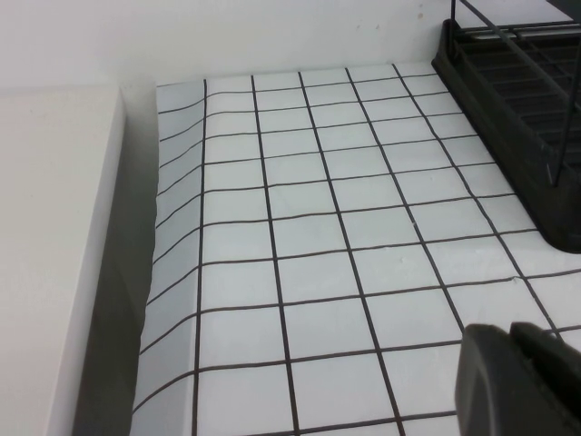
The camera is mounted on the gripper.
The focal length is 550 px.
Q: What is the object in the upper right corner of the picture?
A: It is a black rack or tray with raised sides and slats.
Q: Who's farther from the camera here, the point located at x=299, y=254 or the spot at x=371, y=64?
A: The spot at x=371, y=64, it's more distant.
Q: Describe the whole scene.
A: A white surface with a grid of dark lines fills the middle of the view, with plain white panels to the left and behind it. A black slatted rack sits at the upper right, and part of a dark gripper shows in the lower right corner.
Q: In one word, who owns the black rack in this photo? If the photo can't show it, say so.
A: Unknown
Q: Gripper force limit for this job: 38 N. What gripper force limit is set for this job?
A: 38 N
